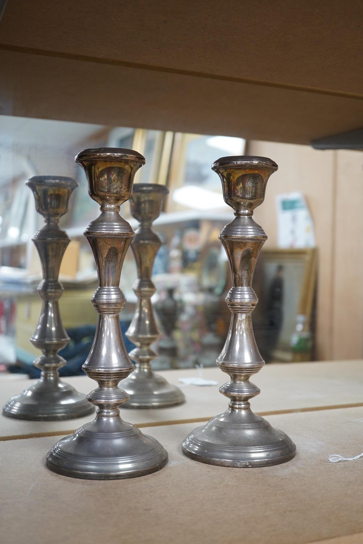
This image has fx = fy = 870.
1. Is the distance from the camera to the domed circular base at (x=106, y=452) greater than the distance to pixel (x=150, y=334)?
No.
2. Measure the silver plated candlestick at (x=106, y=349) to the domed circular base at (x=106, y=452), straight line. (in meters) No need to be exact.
Around 0.07 m.
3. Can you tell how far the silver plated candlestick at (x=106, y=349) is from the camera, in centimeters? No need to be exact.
Around 60 cm.
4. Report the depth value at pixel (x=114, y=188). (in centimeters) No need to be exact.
Around 59 cm.
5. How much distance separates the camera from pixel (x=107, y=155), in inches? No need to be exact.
Around 23 in.
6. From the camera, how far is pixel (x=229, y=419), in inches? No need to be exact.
Around 24 in.
